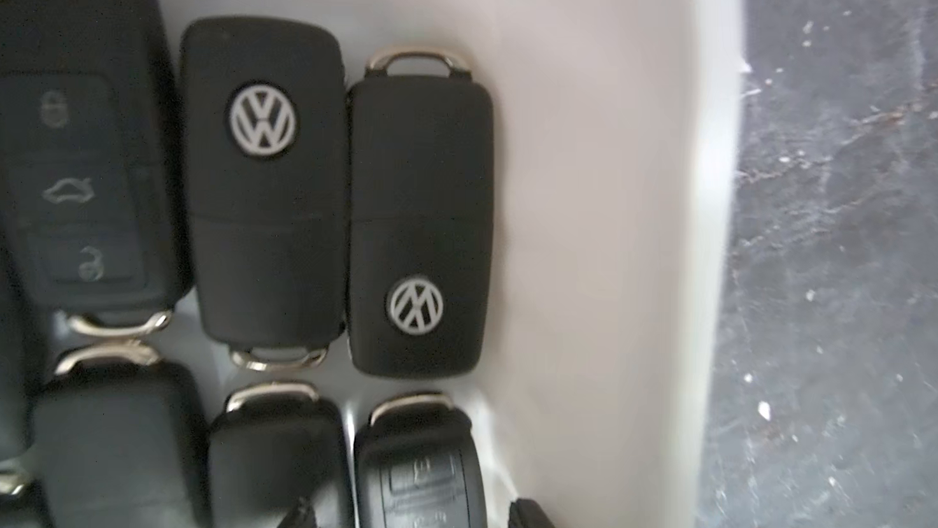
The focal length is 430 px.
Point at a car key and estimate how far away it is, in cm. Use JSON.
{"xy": [416, 454], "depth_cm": 10.4}
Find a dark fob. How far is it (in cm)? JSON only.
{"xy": [263, 74], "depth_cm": 8.0}
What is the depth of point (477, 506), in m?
0.109
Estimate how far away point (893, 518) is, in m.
0.167
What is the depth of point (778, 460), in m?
0.151
